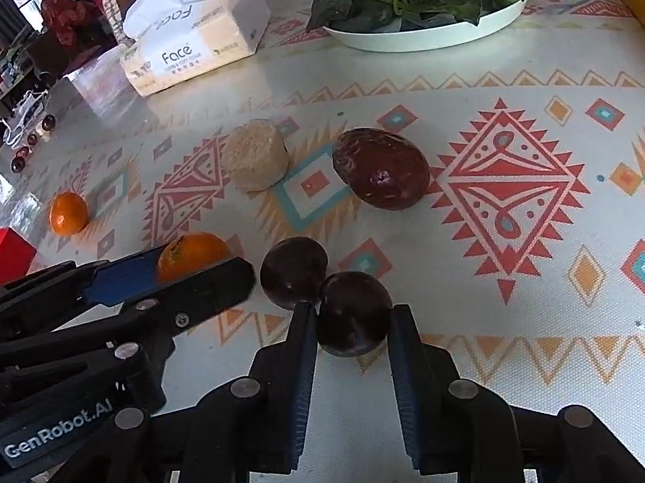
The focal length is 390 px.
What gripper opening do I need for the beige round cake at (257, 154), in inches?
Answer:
1.3 inches
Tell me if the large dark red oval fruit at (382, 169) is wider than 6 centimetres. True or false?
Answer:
false
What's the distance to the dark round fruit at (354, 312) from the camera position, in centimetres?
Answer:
11.6 centimetres
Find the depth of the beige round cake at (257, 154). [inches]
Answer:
7.3 inches
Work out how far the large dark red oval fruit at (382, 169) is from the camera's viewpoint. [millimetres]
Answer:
148 millimetres
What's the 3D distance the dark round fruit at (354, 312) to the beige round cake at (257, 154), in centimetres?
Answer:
10.3 centimetres
